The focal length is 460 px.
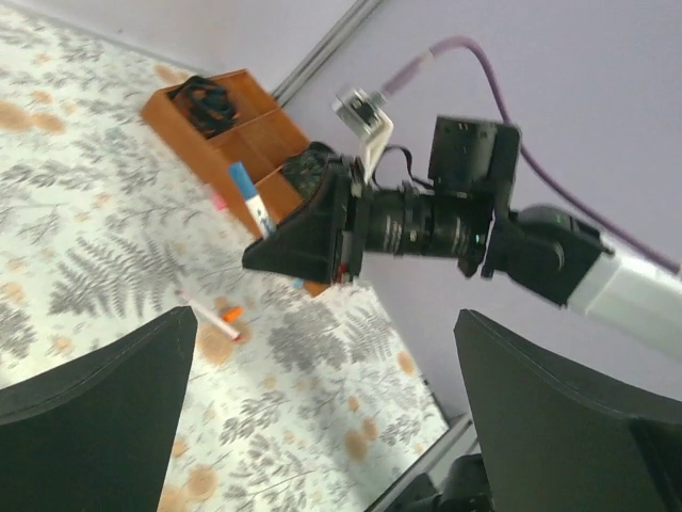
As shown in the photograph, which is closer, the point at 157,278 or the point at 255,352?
the point at 157,278

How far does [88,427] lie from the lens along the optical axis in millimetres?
83

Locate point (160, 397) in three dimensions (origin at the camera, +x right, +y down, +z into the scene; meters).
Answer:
(-0.047, 0.037, 0.117)

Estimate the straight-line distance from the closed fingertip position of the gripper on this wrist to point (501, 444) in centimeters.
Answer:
6.3

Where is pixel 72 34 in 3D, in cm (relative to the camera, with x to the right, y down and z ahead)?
(-35.6, -29.4, 60.1)

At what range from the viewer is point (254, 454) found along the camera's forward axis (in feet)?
1.490

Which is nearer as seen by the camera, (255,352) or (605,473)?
(605,473)

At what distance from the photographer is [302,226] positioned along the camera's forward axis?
1.239 feet

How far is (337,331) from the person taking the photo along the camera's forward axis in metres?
0.667

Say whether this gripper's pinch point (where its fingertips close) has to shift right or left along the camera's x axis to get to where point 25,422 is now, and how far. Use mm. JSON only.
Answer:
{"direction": "left", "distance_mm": 42}

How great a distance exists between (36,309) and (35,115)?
9.27 inches

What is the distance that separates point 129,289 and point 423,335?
532 mm

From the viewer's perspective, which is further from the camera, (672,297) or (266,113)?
(266,113)

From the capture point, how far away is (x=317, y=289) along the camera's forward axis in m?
0.657

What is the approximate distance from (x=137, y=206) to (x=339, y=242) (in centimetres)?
27.8

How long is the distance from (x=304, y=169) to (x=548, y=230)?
0.442m

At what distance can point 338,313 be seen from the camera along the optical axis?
0.695m

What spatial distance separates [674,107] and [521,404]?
0.715 m

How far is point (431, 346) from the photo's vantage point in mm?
824

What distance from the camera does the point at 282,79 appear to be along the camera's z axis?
37.70 inches

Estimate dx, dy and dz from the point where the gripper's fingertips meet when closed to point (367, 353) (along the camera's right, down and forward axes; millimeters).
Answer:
(44, 127, 540)

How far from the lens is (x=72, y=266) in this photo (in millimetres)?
422

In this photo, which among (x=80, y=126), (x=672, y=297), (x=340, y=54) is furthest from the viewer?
(x=340, y=54)

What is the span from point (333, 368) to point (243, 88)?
1.650 ft

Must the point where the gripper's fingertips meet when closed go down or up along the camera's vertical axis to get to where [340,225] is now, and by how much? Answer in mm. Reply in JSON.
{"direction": "up", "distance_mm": 45}

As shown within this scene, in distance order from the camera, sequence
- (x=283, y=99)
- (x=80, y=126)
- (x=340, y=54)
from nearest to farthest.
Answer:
(x=80, y=126), (x=340, y=54), (x=283, y=99)

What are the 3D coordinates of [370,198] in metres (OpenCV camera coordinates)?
(0.022, -0.044, 0.353)
